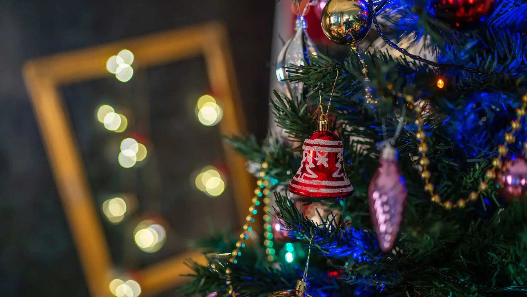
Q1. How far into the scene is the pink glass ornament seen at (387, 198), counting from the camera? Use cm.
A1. 42.4 cm.

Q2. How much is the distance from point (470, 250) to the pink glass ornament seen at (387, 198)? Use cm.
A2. 10.4 cm.

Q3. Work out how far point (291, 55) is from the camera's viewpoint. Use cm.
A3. 53.3 cm.

